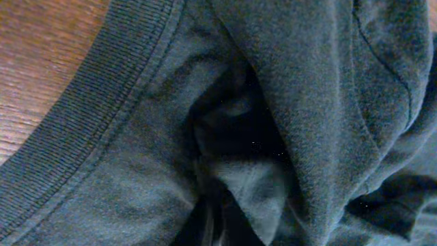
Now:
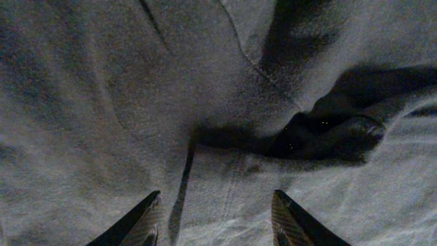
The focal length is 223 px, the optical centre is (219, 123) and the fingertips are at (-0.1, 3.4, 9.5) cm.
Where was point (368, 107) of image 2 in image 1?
[398, 198]
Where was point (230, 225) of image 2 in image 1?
out of view
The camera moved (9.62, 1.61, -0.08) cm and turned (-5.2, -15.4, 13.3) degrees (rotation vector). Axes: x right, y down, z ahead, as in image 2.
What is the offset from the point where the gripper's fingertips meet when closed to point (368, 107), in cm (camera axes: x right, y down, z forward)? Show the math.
In image 1: (398, 198)
Lens distortion: small
Without the rotation = (398, 198) rotated by (5.2, 15.4, -13.3) degrees = (537, 133)
Parallax in x = 537 - 368 = 169 px
Pixels from centre = 537 - 219 = 318 px
Depth = (focal length · move right - pixels from centre · move ahead) / parallax = (223 · 9.62 - 318 · (-0.08)) / 169 = (2145.26 - (-25.44)) / 169 = 2170.7 / 169 = 12.8 cm
Right of the camera ≈ 8.7 cm
Down from the camera ≈ -0.9 cm
Offset = (right, down, depth) - fingertips = (8.7, -0.9, 12.8) - (-0.1, 3.4, 9.5) = (8.8, -4.3, 3.3) cm
Would closing now pinch that exact spot? no
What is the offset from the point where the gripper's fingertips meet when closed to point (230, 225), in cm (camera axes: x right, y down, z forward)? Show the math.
In image 1: out of view, so can't triangulate
Depth by eye ≈ 13.1 cm
Right of the camera = (x - centre x) · depth / focal length = (230 - 219) · 13.1 / 223 = 0.6 cm
Down from the camera = (y - centre y) · depth / focal length = (225 - 123) · 13.1 / 223 = 6.0 cm
Offset = (right, down, depth) - fingertips = (0.6, 6.0, 13.1) - (-0.1, 3.4, 9.5) = (0.7, 2.6, 3.6) cm
Would closing now pinch that exact spot? no
